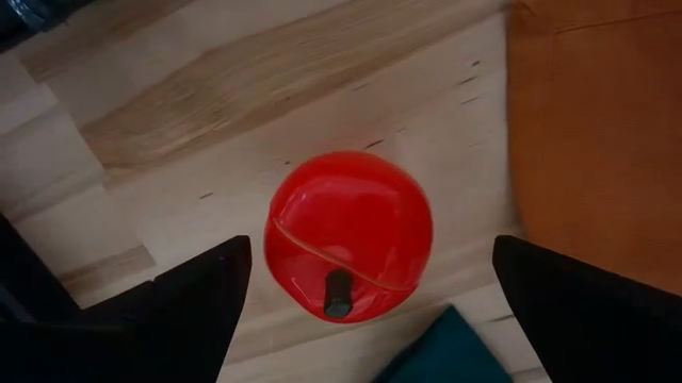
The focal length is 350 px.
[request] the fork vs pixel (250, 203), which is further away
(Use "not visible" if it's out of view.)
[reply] not visible
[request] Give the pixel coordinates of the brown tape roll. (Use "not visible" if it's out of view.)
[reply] not visible
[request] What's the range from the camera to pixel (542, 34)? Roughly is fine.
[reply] about 12 centimetres
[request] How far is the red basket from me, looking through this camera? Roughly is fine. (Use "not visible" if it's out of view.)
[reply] not visible
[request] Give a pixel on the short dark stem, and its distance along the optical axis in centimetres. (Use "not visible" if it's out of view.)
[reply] (338, 293), 9 centimetres
